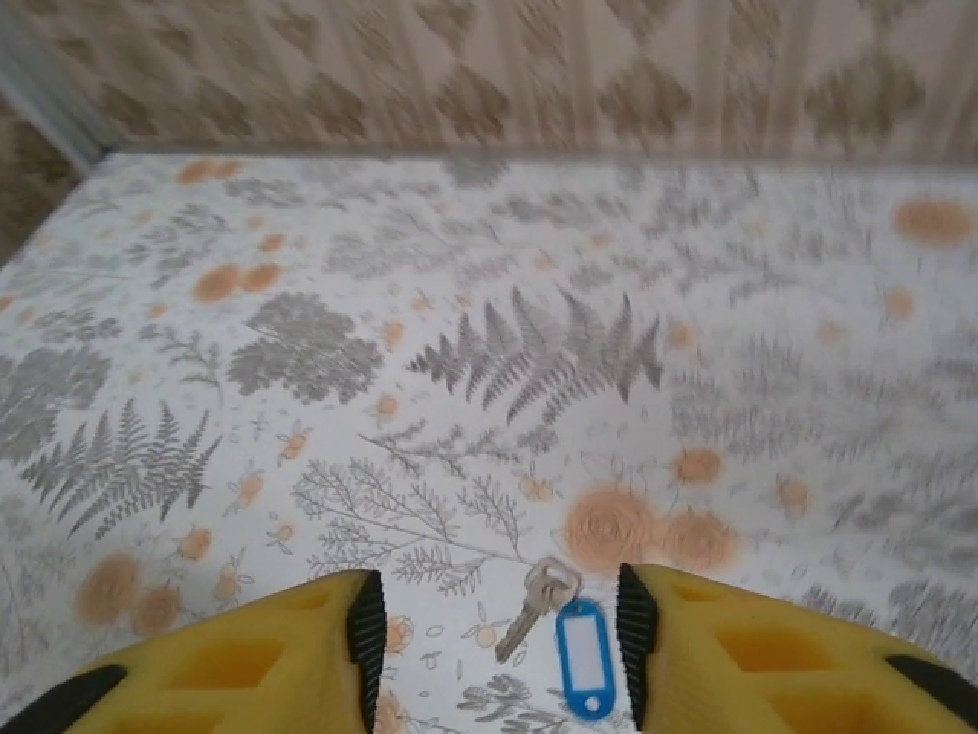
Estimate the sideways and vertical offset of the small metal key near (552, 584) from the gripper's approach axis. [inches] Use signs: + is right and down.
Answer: [+1.1, +5.7]
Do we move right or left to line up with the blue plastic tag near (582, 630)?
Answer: right
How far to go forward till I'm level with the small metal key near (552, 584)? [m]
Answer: 0.146
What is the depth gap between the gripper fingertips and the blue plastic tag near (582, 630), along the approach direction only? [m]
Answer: 0.126
